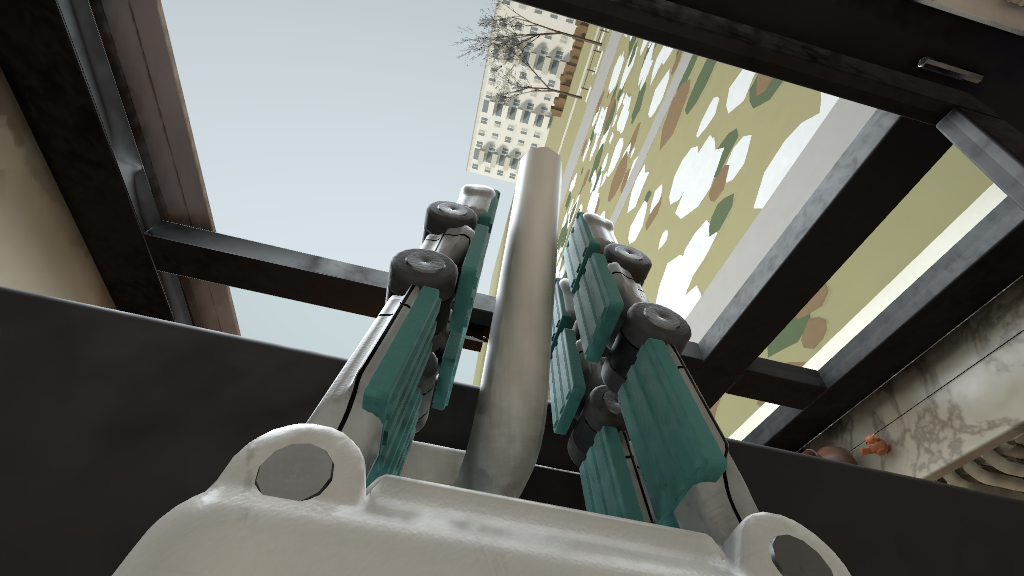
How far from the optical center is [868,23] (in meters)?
0.60

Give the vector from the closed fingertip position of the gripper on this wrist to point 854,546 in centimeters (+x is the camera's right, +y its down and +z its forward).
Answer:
(11.9, 9.4, 0.6)

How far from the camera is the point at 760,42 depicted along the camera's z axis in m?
0.54

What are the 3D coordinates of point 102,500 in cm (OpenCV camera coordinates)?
(-11.0, 5.7, 11.7)

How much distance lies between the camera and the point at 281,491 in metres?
0.05

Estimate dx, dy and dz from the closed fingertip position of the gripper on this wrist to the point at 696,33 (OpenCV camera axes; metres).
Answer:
(0.220, -0.307, 0.377)

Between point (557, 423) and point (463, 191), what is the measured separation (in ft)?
0.26

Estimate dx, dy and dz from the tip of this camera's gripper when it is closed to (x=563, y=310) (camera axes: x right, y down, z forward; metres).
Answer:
(0.014, 0.009, 0.001)

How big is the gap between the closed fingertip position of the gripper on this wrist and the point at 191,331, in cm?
11.6

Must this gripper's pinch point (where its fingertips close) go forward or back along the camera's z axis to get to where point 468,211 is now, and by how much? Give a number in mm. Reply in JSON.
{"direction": "back", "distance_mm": 22}

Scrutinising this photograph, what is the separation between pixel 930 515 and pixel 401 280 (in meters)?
0.22

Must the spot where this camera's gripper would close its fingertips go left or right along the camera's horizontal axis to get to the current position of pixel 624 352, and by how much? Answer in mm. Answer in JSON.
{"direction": "right", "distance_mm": 23}

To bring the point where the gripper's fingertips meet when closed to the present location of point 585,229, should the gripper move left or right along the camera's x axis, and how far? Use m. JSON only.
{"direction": "right", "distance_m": 0.021}

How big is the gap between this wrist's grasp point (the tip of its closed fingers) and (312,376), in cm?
7.9

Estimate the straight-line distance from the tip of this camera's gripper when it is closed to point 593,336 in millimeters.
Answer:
45

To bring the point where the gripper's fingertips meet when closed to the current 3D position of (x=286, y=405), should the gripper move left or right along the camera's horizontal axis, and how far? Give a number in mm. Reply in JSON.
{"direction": "left", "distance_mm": 78}

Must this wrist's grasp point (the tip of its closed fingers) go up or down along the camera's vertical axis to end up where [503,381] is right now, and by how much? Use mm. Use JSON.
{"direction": "down", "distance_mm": 24}

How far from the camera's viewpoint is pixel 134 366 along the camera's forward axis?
0.459 ft

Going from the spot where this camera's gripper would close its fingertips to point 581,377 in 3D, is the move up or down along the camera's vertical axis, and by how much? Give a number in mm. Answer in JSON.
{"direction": "down", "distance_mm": 26}

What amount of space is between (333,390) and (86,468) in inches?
4.38
